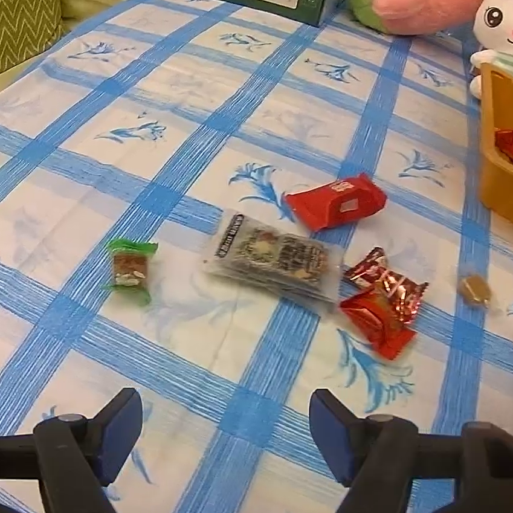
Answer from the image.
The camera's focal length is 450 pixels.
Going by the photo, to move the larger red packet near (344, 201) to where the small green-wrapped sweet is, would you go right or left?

Left

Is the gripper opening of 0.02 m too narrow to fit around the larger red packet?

Yes

